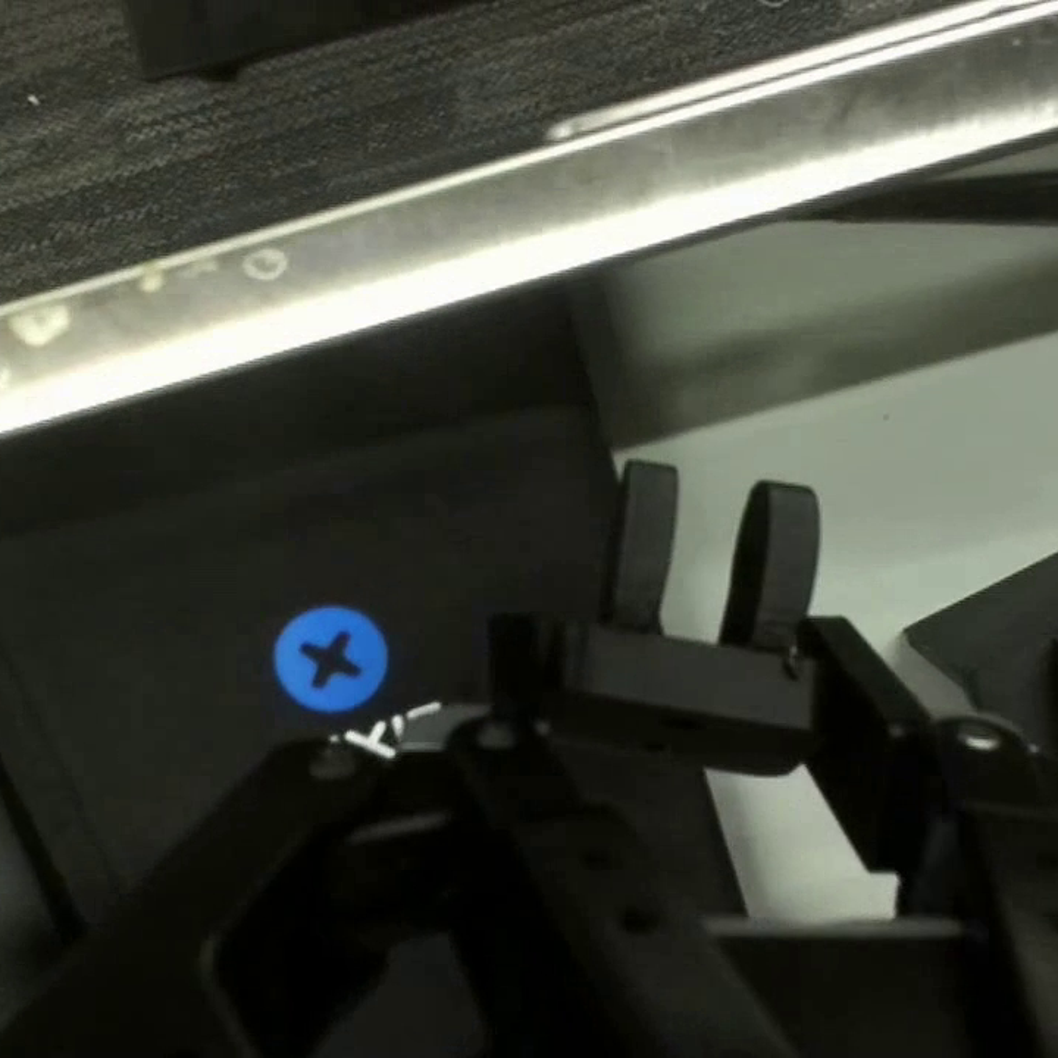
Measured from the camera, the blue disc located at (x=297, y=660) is 20 centimetres away.
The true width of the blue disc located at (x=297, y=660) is 2 centimetres.
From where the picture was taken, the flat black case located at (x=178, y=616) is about 19 centimetres away.
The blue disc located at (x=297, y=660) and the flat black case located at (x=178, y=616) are 2 centimetres apart.
